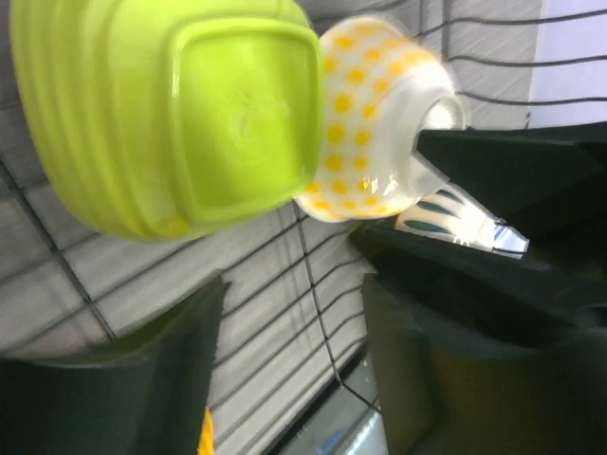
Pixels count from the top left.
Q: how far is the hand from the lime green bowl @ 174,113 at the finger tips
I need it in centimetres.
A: About 7.7 cm straight-line.
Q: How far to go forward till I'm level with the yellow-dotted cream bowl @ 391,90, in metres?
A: The yellow-dotted cream bowl @ 391,90: 0.081 m.
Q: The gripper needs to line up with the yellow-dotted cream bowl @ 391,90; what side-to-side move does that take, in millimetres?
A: Approximately 45 mm to the right.
